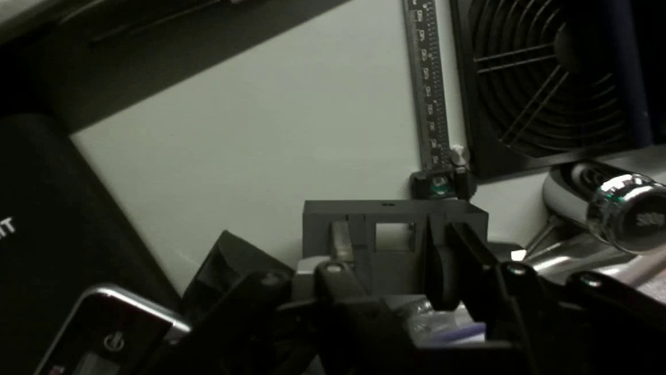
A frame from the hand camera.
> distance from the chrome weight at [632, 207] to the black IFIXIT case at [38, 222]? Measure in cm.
30.5 centimetres
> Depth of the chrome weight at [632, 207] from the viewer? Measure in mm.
199 millimetres
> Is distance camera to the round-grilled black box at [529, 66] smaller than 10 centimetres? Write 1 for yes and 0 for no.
0
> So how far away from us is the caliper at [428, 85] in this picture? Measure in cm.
23.6 centimetres
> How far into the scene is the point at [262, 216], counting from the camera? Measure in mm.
263 millimetres
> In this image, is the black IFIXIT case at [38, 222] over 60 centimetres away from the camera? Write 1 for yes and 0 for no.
0
